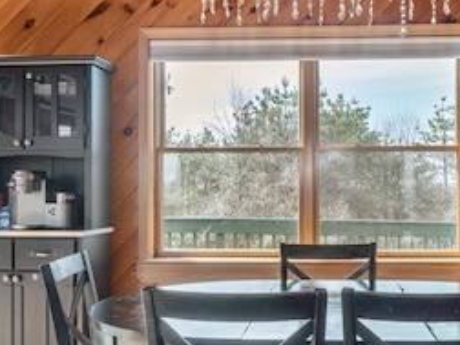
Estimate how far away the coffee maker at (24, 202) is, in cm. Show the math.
Opposite edges: (27, 169), (26, 228)
Real span ≈ 34.1 cm
Span in pixels = √((27 − 26)² + (228 − 169)²) = 59 px
Focal length ≈ 620 px
Distance = focal length × real span / span in pixels = 620 × 34.1 / 59 = 358.3 cm
